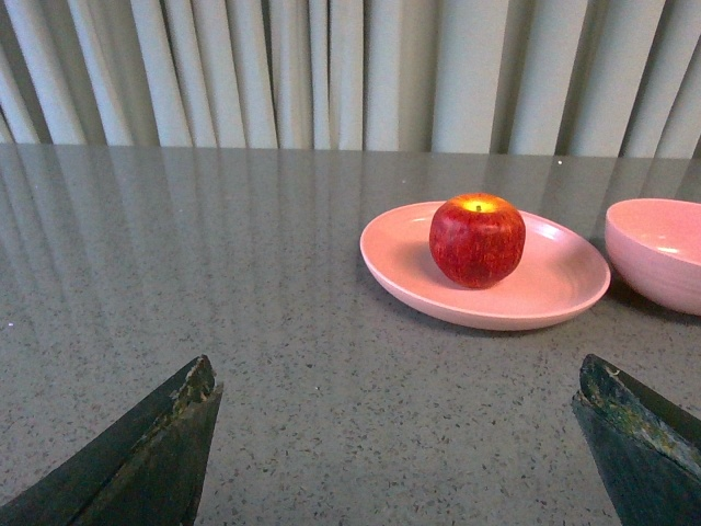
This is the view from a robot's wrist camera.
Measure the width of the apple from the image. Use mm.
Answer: It measures about 68 mm.
